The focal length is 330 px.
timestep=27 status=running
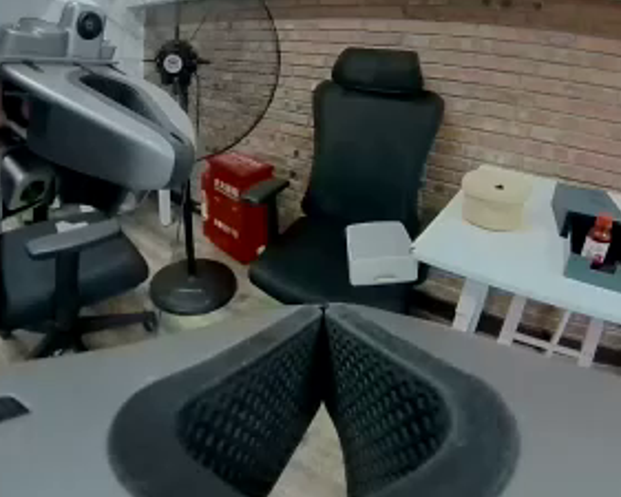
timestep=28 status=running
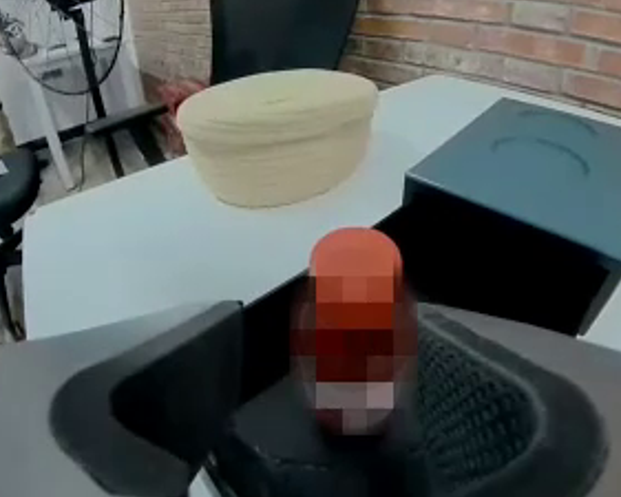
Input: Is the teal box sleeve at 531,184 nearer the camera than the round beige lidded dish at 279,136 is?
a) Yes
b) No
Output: a)
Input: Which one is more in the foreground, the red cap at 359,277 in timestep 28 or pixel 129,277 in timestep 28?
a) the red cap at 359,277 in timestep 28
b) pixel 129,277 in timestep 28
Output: a)
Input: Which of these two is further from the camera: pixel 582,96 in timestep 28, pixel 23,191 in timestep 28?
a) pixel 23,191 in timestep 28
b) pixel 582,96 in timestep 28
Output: a)
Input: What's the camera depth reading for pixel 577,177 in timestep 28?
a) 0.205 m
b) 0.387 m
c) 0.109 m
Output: a)
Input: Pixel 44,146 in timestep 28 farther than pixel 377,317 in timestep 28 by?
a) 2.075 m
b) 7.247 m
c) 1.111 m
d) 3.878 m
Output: a)
